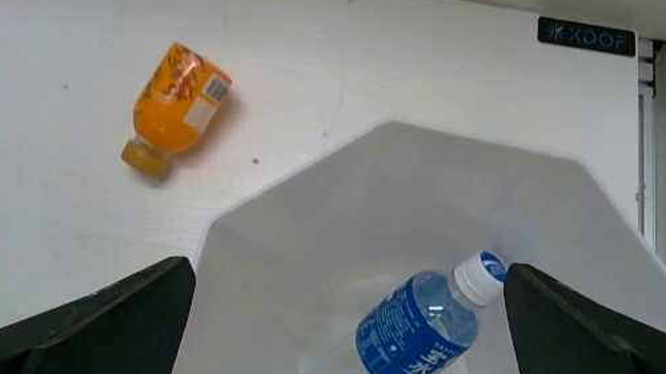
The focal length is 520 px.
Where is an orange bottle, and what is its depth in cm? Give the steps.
Pixel: (177, 104)
Edges: (138, 169), (205, 60)
Size in the image = sqrt((205 - 138)^2 + (169 - 60)^2) = 128 px
True size: about 11.8 cm
Distance from the camera = focal length * true size / size in the image = 520 * 11.8 / 128 = 47.9 cm
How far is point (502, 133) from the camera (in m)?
0.546
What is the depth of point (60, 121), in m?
0.517
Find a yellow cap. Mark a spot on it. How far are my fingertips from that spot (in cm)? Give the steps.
Where the fingertips would meet: pixel (347, 273), depth: about 14.9 cm
Yellow cap: pixel (136, 153), depth: about 47.8 cm
Ahead = object depth - fingertip depth = 47.8 - 14.9 = 32.9 cm
Right of the fingertips: about -20.8 cm
Down from the fingertips: about -7.4 cm
Total distance = sqrt(ahead^2 + right^2 + down^2) = sqrt(32.9^2 + (-20.8)^2 + (-7.4)^2) = 39.6 cm
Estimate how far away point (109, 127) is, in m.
0.519
